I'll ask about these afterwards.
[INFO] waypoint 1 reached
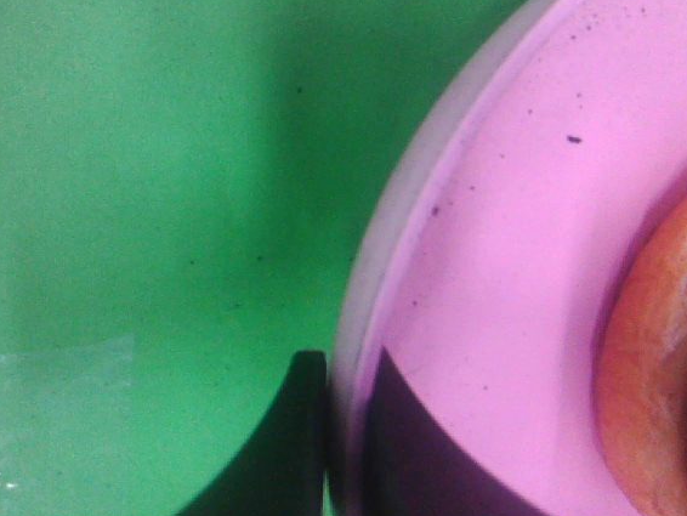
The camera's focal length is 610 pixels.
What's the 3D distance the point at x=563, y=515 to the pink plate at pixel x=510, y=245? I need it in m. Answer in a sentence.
As the crow flies, the point at x=563, y=515 to the pink plate at pixel x=510, y=245 is 0.068 m.
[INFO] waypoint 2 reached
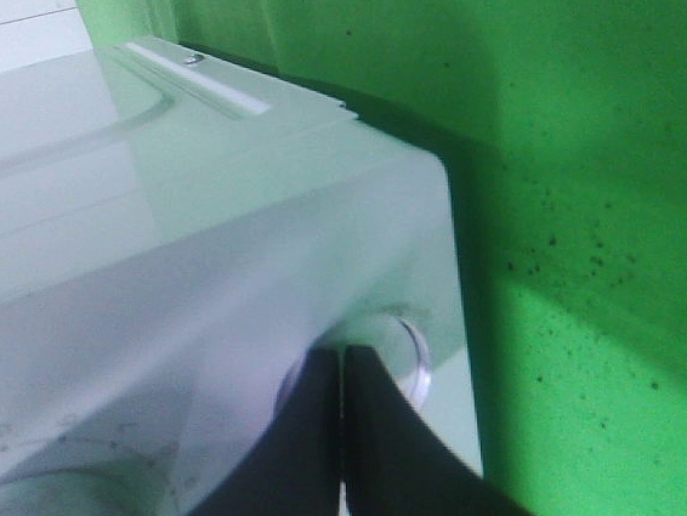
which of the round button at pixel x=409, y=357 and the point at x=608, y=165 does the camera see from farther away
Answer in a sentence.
Between the point at x=608, y=165 and the round button at pixel x=409, y=357, the one that lies farther from the camera is the round button at pixel x=409, y=357.
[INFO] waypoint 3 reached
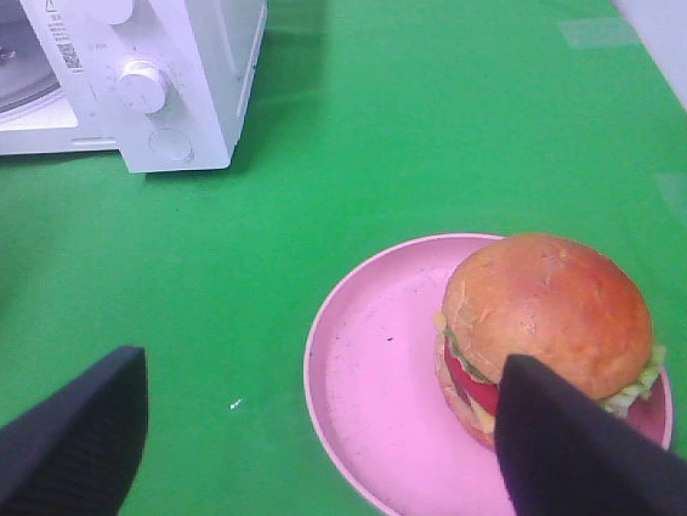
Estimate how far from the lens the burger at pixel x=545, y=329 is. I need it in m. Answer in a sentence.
The camera depth at the burger at pixel x=545, y=329 is 0.276 m.
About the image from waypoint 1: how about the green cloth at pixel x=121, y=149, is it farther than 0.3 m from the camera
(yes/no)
no
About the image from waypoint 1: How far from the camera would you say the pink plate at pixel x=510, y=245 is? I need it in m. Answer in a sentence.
The pink plate at pixel x=510, y=245 lies at roughly 0.136 m from the camera.
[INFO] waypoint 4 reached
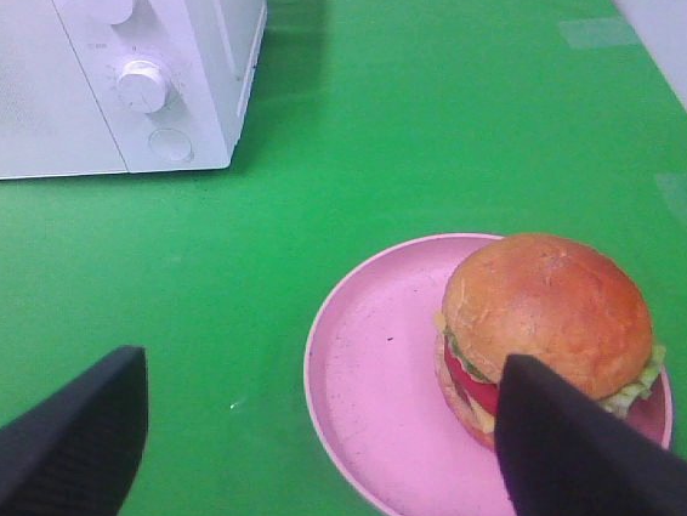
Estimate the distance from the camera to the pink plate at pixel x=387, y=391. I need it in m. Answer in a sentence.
From where the picture was taken, the pink plate at pixel x=387, y=391 is about 0.383 m away.
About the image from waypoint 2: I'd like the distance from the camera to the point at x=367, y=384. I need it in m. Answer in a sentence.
Measured from the camera, the point at x=367, y=384 is 0.102 m away.
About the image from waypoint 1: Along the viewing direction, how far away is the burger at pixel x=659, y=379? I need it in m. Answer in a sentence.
The picture puts the burger at pixel x=659, y=379 at a depth of 0.142 m.
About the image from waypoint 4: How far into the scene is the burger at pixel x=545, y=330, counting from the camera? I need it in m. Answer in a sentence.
Relative to the camera, the burger at pixel x=545, y=330 sits at a depth of 0.276 m.
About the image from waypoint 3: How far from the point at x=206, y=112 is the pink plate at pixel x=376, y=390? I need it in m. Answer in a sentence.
The vector from the pink plate at pixel x=376, y=390 to the point at x=206, y=112 has a length of 0.256 m.
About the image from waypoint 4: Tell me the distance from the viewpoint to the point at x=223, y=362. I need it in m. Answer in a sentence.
The depth of the point at x=223, y=362 is 0.412 m.
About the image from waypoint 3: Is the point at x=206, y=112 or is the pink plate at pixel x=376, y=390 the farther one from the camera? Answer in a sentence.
Of the point at x=206, y=112 and the pink plate at pixel x=376, y=390, the one sitting further away is the point at x=206, y=112.
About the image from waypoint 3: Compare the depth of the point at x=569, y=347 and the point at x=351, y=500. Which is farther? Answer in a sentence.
Of the two, the point at x=569, y=347 and the point at x=351, y=500, the farther is the point at x=351, y=500.
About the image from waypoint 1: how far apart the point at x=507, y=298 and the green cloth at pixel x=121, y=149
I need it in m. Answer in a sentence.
Going straight from the point at x=507, y=298 to the green cloth at pixel x=121, y=149 covers 0.094 m.
